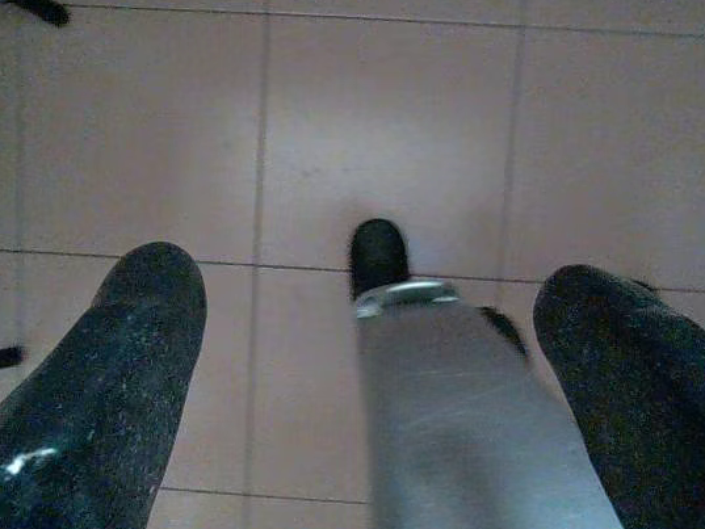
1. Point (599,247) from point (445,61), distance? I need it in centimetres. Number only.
28.4
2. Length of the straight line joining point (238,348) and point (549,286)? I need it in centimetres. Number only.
59.1
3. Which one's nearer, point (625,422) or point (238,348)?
point (625,422)
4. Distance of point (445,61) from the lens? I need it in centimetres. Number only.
61.1
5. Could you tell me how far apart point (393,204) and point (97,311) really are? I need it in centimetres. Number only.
56.8
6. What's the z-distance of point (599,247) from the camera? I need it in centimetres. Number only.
63.4
